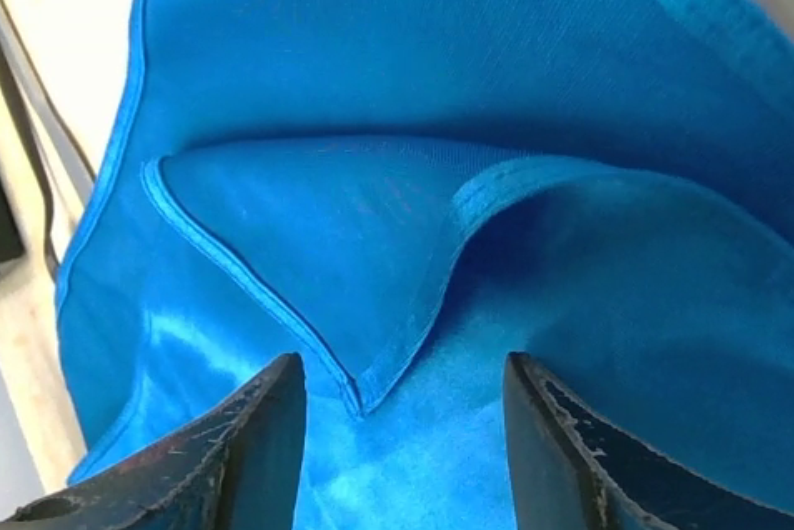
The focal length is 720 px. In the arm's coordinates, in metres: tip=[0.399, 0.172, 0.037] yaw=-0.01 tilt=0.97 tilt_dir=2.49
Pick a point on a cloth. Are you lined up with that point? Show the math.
Cloth: at (480, 139)
Spot straight below the gripper: (467, 342)
Gap right in the picture ≈ 0.002 m
Gap up in the picture ≈ 0.045 m
Picture right, in the arm's axes = (cos(yaw), sin(yaw)) = (cos(-0.01), sin(-0.01)) = (1.000, -0.010)
Picture up, in the arm's axes = (-sin(yaw), cos(yaw)) = (0.010, 1.000)
Move = gap right × picture right + gap up × picture up = 0.002 × (1.000, -0.010) + 0.045 × (0.010, 1.000) = (0.002, 0.045) m
New position = tip + move = (0.399, 0.172) + (0.002, 0.045) = (0.401, 0.217) m
Length of the move = √(0.002² + 0.045²) = 0.045 m
Lined up (within 0.02 m)? 0.045 ≥ 0.02, so no
